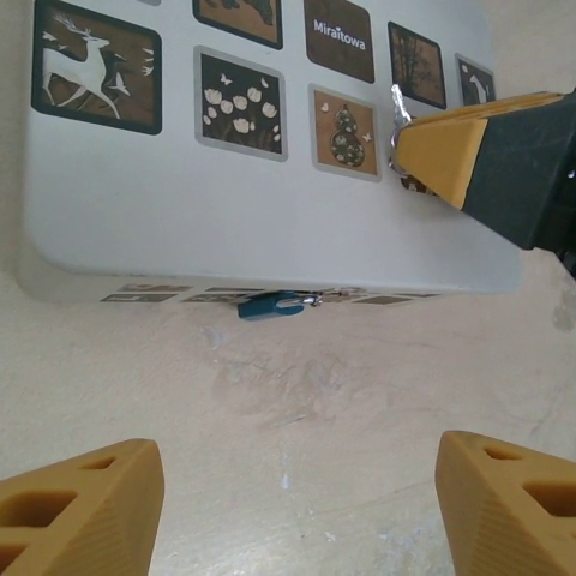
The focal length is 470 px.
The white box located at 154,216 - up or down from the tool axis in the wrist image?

From the wrist cam's viewpoint, getting the tool on the white box located at 154,216 means going up.

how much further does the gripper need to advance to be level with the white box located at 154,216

The white box located at 154,216 lies ahead of the gripper tips, along the gripper axis, by 3.0 in.

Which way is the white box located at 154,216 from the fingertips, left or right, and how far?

The TCP must translate sideways to align with the white box located at 154,216, by 1.8 in left.

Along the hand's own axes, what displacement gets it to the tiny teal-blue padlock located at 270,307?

In gripper coordinates, the offset from the fingertips to the tiny teal-blue padlock located at 270,307 is 0.5 in left, 1.5 in down and 5.2 in forward.

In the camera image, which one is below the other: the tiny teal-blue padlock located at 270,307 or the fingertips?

In the camera image, the fingertips are below the tiny teal-blue padlock located at 270,307.

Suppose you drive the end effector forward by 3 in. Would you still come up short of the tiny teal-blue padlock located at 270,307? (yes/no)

Yes.

